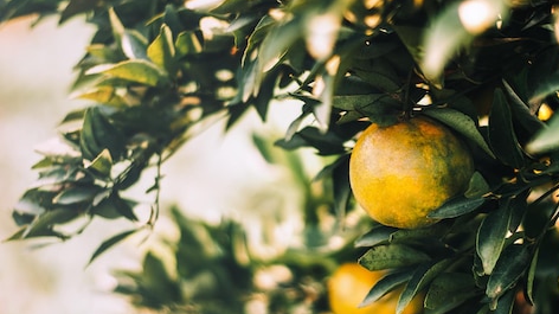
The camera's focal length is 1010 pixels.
The orange fruit on branch at 407,171 appears at a camera distance of 0.60 m.
Seen from the camera, the surface at 122,157 lies at a depth of 0.69 m.
Measured from the camera, the surface at 483,70 is 0.61 m away.
Seen from the camera, the surface at 511,83 lies at a depth of 0.62 m.
